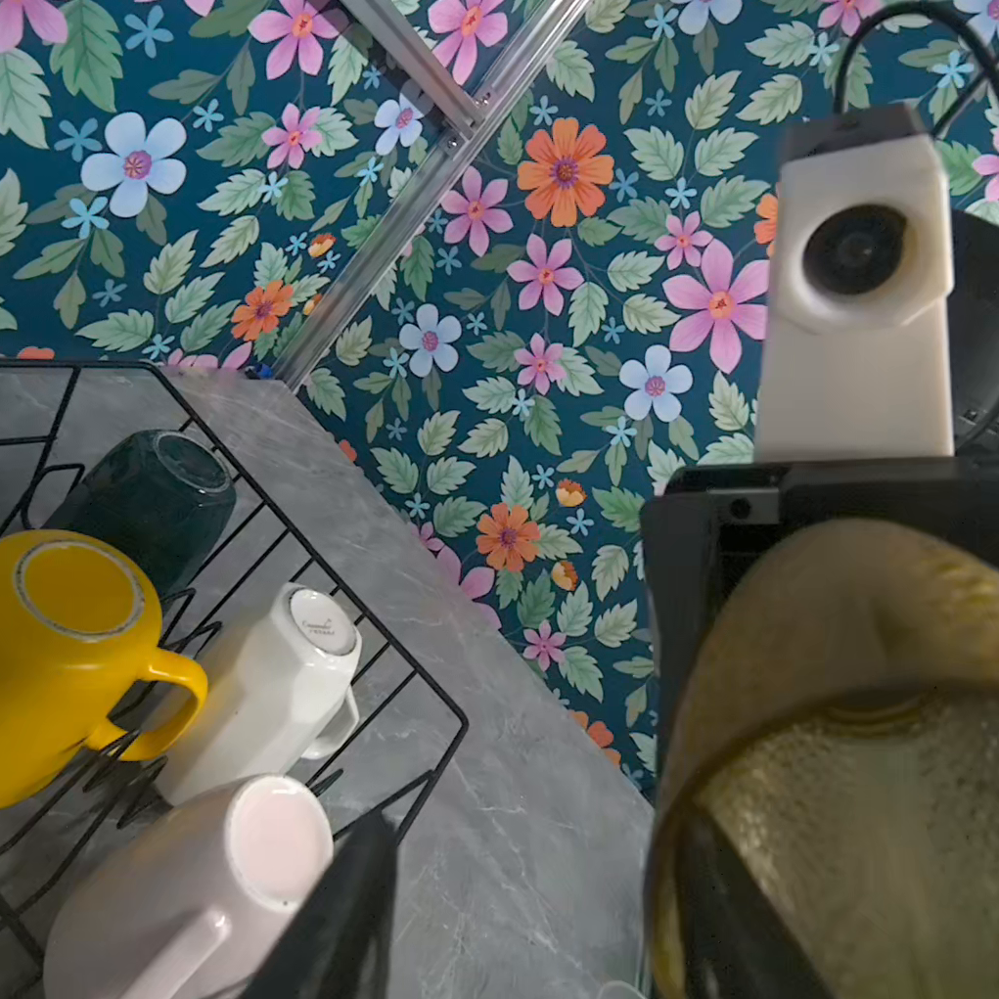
Q: From the camera's view, to sweep the cream mug seen at (173, 922) away from the gripper, do you sweep to the right?
A: no
Q: Is the gripper's horizontal pixel coordinate smaller or larger than the cream mug seen at (173, 922)'s, when x is measured from the right edge of the camera image?
A: smaller
